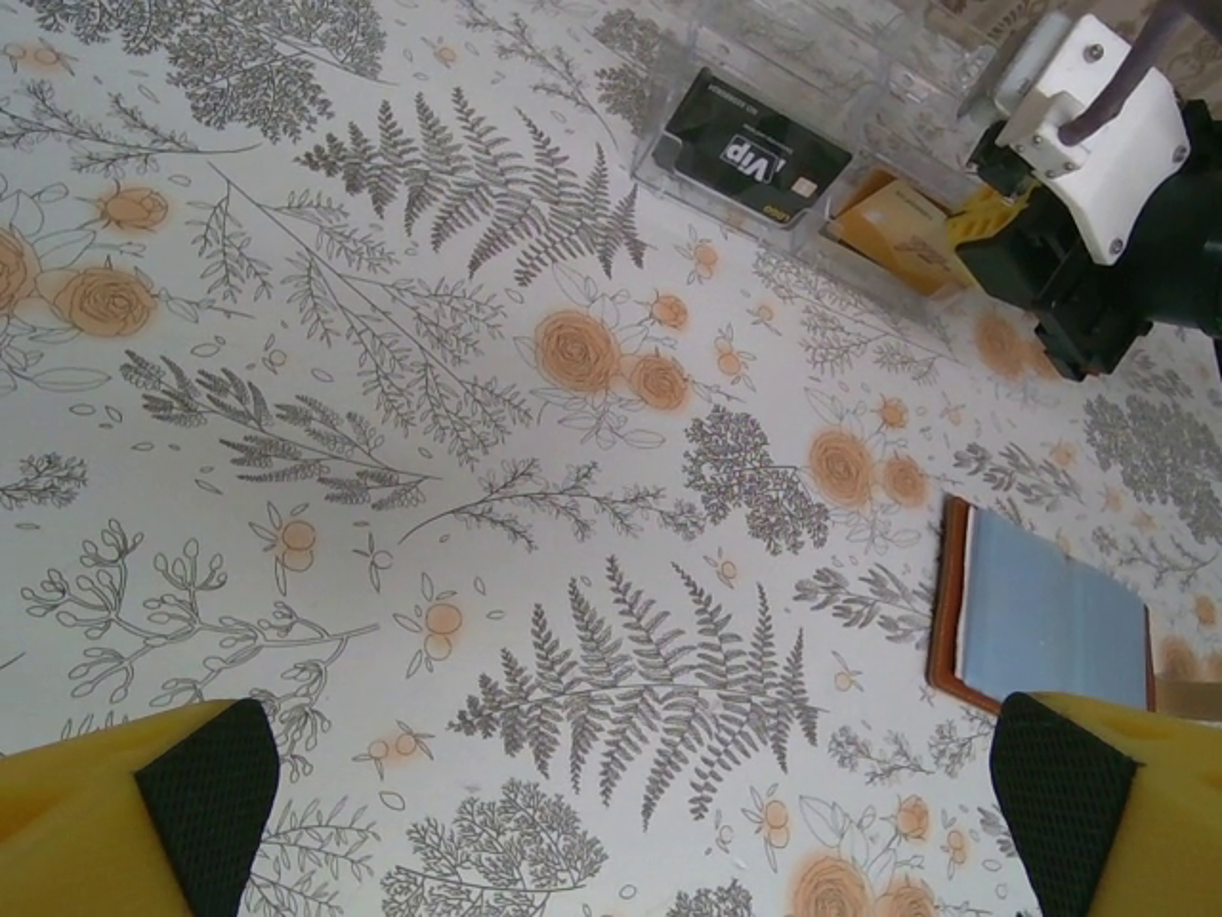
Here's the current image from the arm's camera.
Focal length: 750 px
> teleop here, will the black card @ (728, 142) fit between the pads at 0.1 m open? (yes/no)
Yes.
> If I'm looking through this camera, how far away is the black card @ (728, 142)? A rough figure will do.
Around 0.37 m.
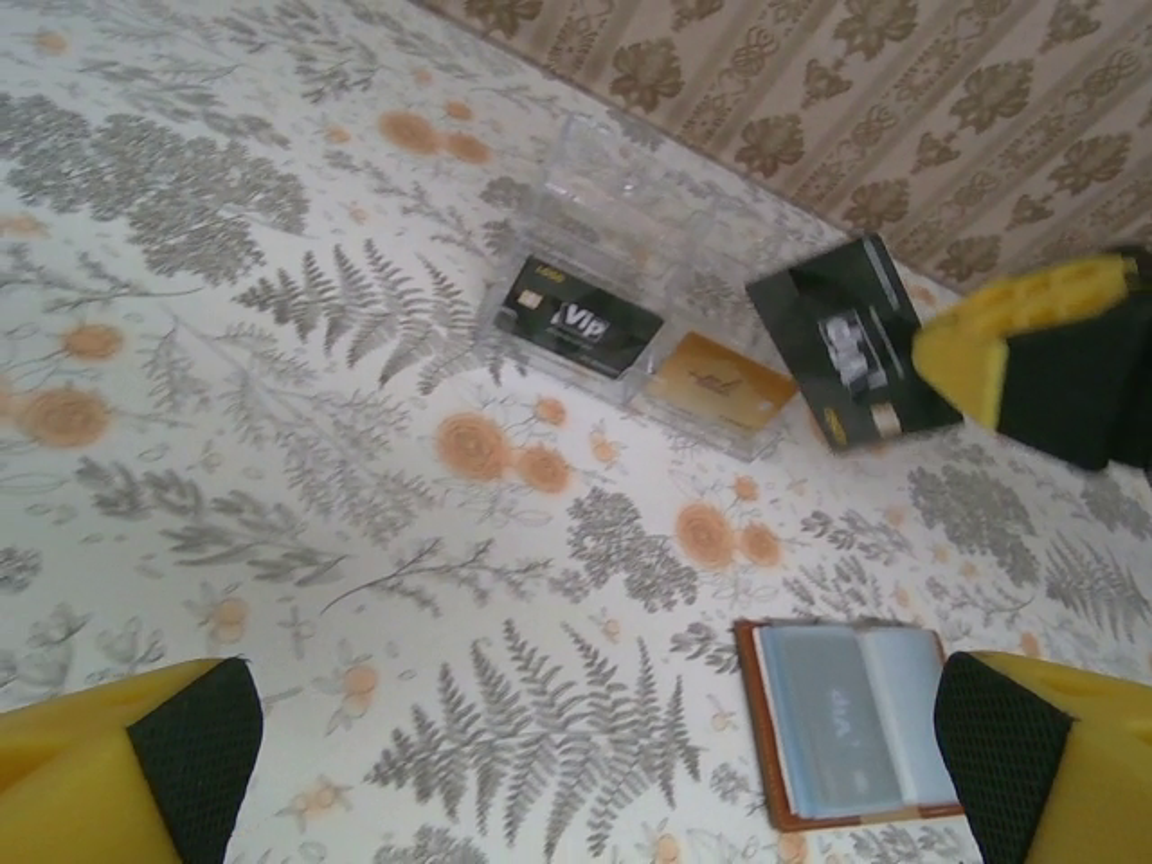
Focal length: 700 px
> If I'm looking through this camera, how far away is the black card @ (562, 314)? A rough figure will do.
Around 0.41 m.
